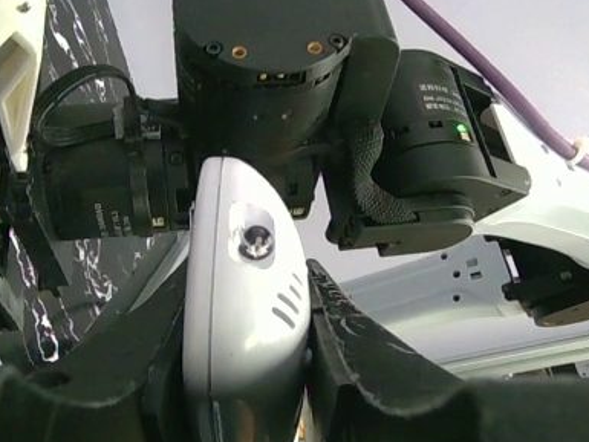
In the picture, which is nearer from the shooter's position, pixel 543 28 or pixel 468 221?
pixel 468 221

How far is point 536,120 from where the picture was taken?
0.30 metres

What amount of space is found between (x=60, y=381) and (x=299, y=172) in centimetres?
17.3

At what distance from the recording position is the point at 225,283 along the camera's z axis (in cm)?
8.7

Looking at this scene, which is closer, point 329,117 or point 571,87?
point 329,117

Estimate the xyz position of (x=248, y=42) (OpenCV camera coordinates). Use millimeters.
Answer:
(-13, -51, 167)

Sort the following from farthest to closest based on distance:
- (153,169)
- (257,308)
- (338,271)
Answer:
(338,271) → (153,169) → (257,308)

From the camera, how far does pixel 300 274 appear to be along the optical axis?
0.10m

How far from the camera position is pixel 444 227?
24.5 centimetres

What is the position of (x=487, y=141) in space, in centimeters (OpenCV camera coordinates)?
(8.5, -3.5, 26.8)

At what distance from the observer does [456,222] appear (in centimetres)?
24.4

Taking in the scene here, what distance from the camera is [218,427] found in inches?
3.39

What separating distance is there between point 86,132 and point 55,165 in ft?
0.06

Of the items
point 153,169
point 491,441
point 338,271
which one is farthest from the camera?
point 338,271

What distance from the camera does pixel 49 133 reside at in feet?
0.73

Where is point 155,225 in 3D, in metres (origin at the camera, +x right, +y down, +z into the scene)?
(-0.056, 0.002, 0.239)

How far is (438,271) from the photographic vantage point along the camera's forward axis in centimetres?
47.8

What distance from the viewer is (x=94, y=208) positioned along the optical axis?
0.23m

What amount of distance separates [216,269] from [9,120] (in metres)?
0.13

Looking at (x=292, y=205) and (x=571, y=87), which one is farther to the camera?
(x=571, y=87)

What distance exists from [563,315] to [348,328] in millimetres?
395

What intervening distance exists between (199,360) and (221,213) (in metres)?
0.02

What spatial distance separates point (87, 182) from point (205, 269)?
0.499ft
